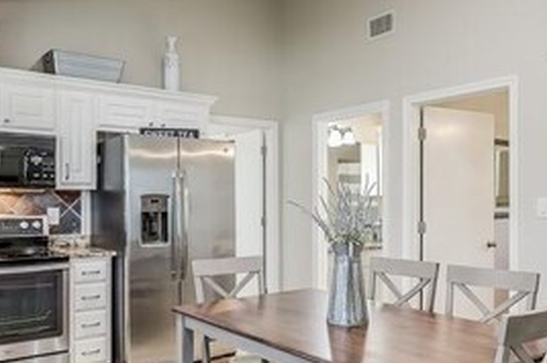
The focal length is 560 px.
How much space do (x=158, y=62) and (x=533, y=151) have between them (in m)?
3.27

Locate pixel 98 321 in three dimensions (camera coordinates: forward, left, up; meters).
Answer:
(4.04, 1.26, -1.02)

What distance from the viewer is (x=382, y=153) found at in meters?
4.60

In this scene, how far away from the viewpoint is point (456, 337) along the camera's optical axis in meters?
2.12

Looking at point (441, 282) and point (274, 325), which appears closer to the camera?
point (274, 325)

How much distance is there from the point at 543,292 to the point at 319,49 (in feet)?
9.65

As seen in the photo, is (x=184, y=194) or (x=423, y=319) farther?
(x=184, y=194)

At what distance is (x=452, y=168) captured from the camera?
4506 millimetres

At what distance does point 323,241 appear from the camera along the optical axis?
5243 mm

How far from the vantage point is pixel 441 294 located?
4.24 metres

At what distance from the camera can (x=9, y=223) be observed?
4121 millimetres

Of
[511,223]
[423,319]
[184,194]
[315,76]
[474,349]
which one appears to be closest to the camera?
[474,349]

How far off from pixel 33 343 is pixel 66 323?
0.24m

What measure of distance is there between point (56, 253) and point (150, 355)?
100cm

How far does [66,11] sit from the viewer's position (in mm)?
4707

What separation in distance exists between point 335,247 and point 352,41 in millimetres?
3002

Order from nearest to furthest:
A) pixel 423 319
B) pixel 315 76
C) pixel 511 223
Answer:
pixel 423 319
pixel 511 223
pixel 315 76

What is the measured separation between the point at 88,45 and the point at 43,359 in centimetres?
256

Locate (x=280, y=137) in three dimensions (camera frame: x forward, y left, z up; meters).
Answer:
(5.73, -0.07, 0.43)

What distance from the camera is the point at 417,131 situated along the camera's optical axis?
4343mm

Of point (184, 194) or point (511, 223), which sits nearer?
point (511, 223)

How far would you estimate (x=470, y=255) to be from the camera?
15.0ft

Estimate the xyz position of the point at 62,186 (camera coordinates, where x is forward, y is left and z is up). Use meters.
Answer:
(4.23, 1.58, -0.05)
